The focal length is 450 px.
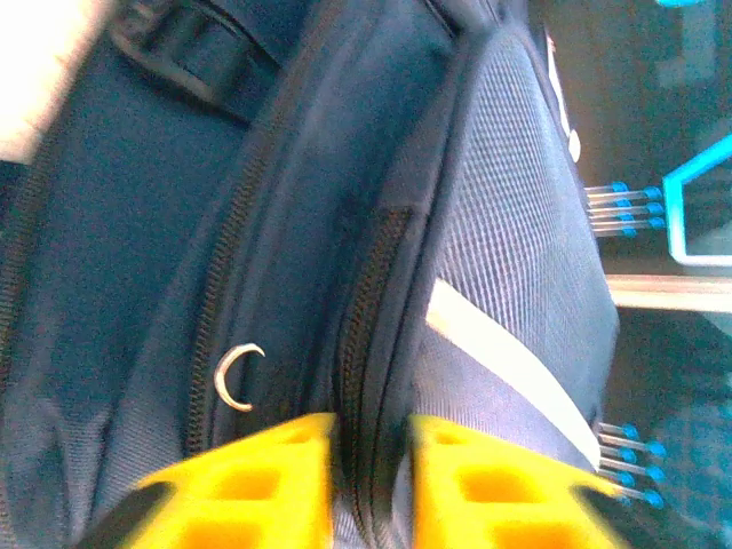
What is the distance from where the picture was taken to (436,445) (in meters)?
0.075

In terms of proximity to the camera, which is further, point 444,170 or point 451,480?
point 444,170

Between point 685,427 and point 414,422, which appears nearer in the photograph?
point 414,422

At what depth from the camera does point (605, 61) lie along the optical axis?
461 mm

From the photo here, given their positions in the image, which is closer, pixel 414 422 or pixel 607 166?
pixel 414 422

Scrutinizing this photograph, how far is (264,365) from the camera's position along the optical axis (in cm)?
9.8

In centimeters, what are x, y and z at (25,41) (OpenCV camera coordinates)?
(-11.7, -8.0, 15.1)

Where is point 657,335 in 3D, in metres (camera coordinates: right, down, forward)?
(0.502, 0.107, 0.760)

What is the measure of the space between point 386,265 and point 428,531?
45 mm

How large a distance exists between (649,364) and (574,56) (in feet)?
1.788

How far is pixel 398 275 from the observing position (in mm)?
83

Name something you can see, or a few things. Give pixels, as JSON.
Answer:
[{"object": "backpack", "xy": [125, 299]}, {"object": "small silver ring", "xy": [238, 374]}]

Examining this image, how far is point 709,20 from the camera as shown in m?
0.399

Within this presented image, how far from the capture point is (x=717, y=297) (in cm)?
71.4

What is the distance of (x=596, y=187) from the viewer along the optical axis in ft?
2.067

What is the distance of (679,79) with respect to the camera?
1.494 feet

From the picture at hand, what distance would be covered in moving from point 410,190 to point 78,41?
0.155m
